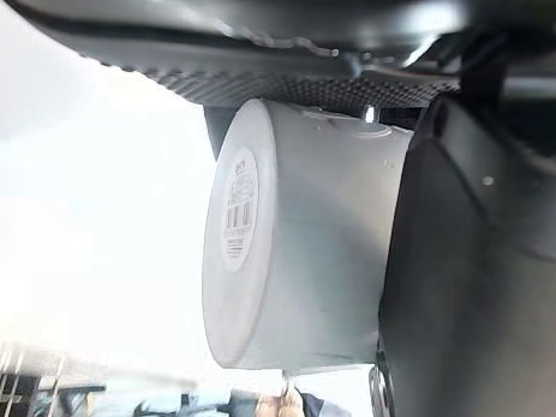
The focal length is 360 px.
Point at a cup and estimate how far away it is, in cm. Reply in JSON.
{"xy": [300, 232], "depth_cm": 7.0}
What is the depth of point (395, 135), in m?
0.086
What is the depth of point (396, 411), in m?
0.070
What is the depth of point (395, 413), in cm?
7.0
